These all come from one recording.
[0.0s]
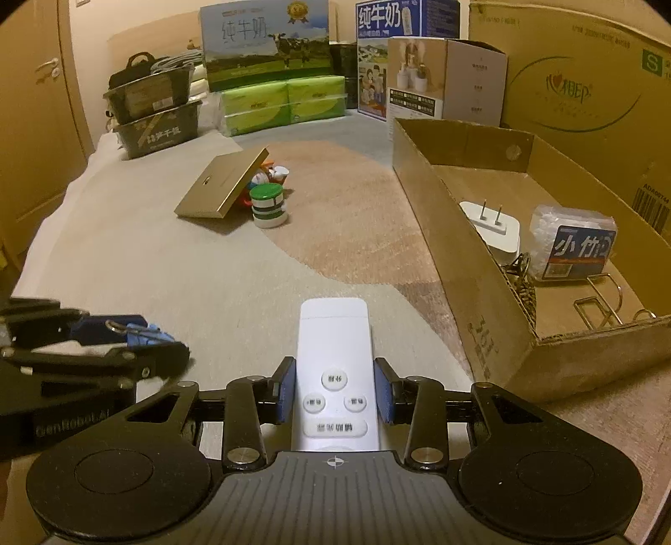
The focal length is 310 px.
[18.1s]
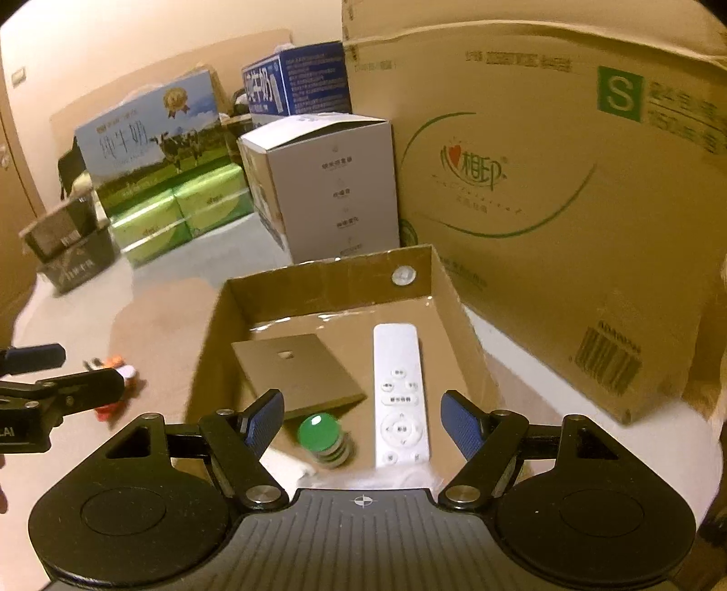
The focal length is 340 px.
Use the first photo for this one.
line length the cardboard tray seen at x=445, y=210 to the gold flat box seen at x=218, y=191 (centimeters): 20.4
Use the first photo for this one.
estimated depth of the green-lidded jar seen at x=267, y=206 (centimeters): 26.5
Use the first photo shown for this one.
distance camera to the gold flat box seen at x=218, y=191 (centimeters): 27.3
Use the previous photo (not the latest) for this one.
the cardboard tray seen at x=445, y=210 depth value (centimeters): 19.3
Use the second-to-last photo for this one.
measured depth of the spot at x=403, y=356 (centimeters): 17.4
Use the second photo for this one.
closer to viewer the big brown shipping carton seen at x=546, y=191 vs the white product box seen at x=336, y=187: big brown shipping carton
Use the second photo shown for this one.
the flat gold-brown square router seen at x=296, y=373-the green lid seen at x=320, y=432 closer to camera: green lid
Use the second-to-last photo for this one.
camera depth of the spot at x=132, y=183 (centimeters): 40.6
